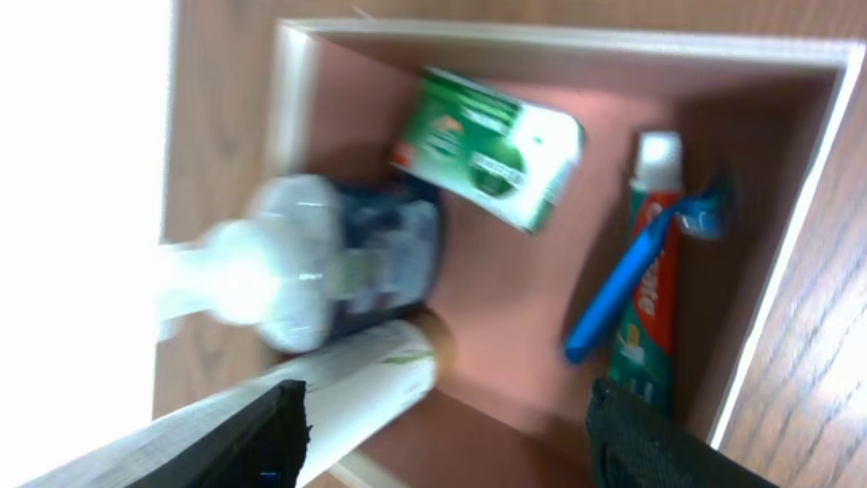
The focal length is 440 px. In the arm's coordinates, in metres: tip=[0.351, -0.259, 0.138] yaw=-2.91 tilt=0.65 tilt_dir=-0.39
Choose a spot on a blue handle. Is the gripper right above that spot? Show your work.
Blue handle: at (606, 305)
Where the gripper would land: (589, 289)
Offset right in the picture ≈ 0.010 m
Offset up in the picture ≈ -0.004 m
Picture right, in the arm's axes = (cos(yaw), sin(yaw)) = (cos(-2.91), sin(-2.91)) = (-0.973, -0.230)
Picture up, in the arm's axes = (-sin(yaw), cos(yaw)) = (0.230, -0.973)
Move = offset right × picture right + offset up × picture up = 0.010 × (-0.973, -0.230) + (-0.004) × (0.230, -0.973) = (-0.011, 0.002) m
New position = tip + move = (0.351, -0.259) + (-0.011, 0.002) = (0.340, -0.257) m
Length of the move = √((-0.011)² + 0.002²) = 0.011 m
Lined up (within 0.02 m)? 0.011 < 0.02, so yes
